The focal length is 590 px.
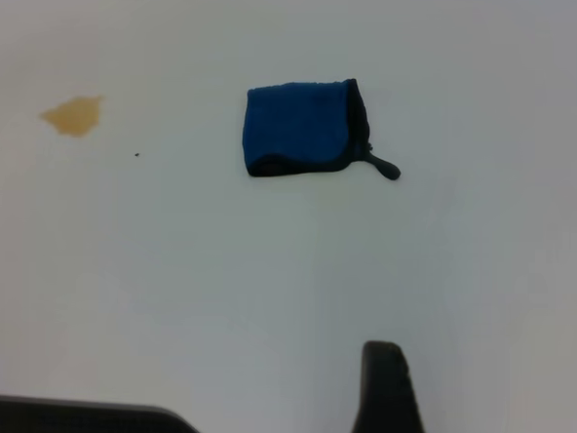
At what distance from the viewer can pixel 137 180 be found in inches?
22.88

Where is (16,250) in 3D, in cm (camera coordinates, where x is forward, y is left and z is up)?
(54.4, 25.0, -3.1)

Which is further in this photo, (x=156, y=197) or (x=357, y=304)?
(x=156, y=197)

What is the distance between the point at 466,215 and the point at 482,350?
12.9cm

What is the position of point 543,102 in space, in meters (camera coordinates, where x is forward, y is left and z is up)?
(0.621, -0.262, 0.117)

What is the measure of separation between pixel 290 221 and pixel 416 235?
115 mm

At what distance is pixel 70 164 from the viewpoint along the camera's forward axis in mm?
594

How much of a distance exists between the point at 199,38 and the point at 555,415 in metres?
0.520

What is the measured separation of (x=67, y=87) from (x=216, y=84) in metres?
0.163

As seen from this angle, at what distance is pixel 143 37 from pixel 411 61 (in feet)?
1.001

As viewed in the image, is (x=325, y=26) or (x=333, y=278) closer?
(x=333, y=278)

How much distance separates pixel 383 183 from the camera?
571 mm

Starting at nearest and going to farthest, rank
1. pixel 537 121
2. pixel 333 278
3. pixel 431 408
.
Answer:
1. pixel 431 408
2. pixel 333 278
3. pixel 537 121

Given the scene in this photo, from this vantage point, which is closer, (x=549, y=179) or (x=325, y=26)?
(x=549, y=179)

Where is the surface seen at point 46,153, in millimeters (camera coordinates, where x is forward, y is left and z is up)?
(601, 245, 64)

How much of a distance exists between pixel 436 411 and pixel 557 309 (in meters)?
0.138

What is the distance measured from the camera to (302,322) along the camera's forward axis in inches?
19.71

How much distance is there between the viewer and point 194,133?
2.003 feet

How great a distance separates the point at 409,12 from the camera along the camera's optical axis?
0.698 metres

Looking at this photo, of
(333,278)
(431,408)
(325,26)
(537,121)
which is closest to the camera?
(431,408)

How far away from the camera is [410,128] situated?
60.7cm

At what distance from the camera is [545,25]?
2.233ft

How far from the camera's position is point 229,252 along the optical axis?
1.762 feet
